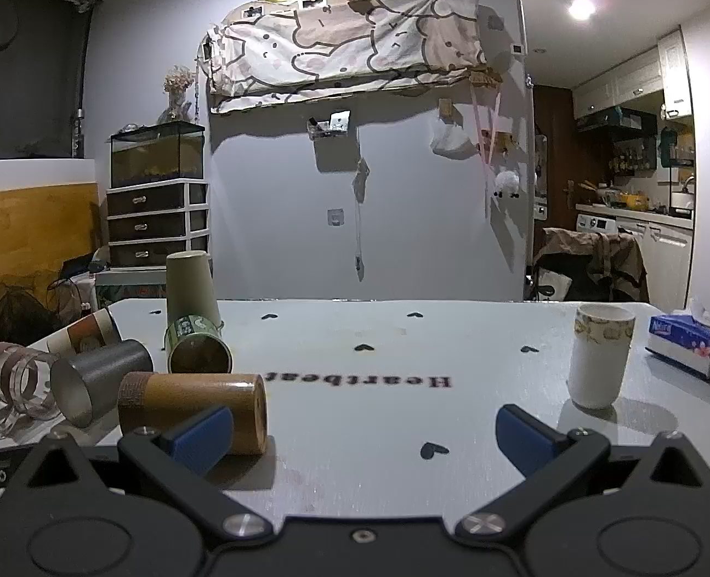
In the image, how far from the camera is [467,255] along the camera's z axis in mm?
1313

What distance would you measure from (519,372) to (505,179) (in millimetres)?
926

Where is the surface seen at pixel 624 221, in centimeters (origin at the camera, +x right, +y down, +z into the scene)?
(174.3, -45.9, 221.9)

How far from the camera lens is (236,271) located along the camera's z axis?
142.5 centimetres

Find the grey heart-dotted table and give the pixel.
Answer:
(359, 475)

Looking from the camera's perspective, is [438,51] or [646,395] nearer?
[646,395]

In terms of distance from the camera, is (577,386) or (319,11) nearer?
(577,386)

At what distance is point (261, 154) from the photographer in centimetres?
132.0

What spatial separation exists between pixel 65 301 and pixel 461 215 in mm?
1344

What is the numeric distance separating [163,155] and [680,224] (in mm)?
2320

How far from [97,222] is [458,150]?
4.610 feet

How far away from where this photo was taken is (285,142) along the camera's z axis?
1.30 meters

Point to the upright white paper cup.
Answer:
(600, 355)

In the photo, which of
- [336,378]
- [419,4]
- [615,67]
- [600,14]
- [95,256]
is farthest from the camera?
[615,67]

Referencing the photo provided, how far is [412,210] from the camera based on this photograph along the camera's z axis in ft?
4.28

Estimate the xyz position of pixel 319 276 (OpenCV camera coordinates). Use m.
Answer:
(-0.122, -0.042, 1.394)

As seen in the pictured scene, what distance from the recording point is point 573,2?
4.620 feet

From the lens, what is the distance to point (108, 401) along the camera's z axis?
1.133ft

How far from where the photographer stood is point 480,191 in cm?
126.0
